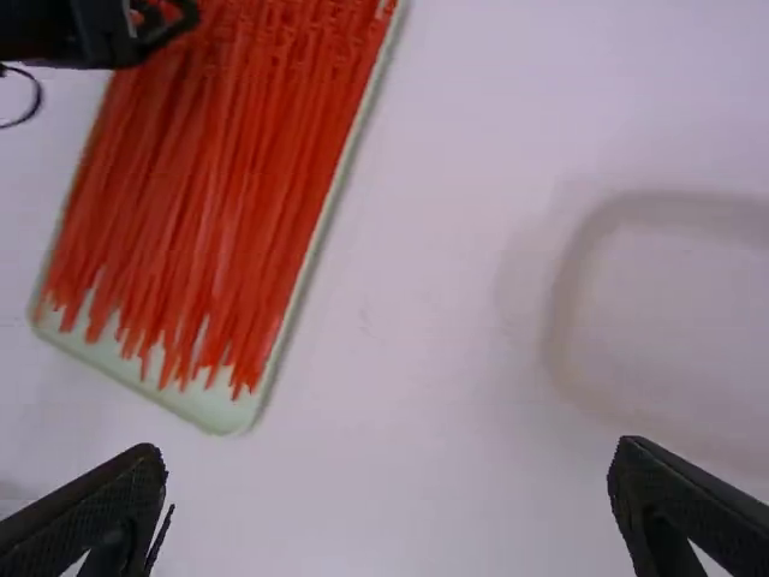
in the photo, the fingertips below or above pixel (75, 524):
above
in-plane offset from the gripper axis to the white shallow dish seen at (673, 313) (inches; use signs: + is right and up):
(6, -2)
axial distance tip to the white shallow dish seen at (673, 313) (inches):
7
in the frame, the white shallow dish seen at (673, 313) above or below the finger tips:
above
